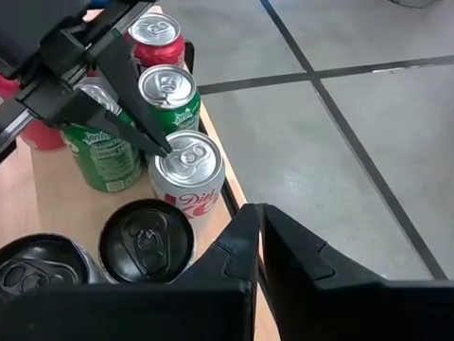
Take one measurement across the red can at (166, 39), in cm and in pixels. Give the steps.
Physical size ≈ 5.1 cm
Edge pixels: (135, 40), (184, 39)
Size in the image = √((184 − 135)² + (40 − 39)²) = 49 px
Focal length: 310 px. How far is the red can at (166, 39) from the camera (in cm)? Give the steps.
Distance = focal length × physical size / size in the image = 310 × 5.1 / 49 = 32.3 cm
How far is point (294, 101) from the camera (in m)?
1.87
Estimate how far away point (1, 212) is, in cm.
45.5
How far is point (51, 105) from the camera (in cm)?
17.9
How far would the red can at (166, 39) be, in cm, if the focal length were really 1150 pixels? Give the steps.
Distance = focal length × physical size / size in the image = 1150 × 5.1 / 49 = 119.7 cm
